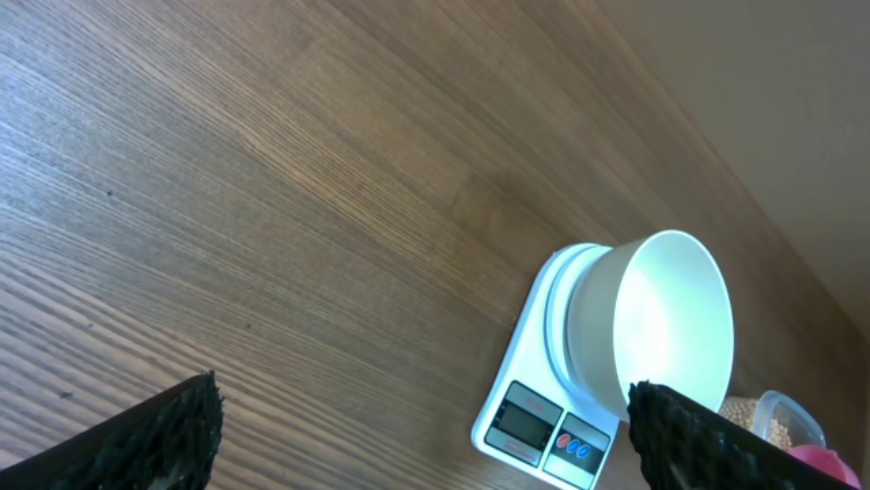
The arm's lateral step to align the jaws with the scale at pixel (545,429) is 9.5 centimeters to the right.
In gripper coordinates, the vertical delta from the gripper's pointing axis to the scale is 23.6 centimeters down.
Compared with the jaws, the bowl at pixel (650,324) is off to the right.
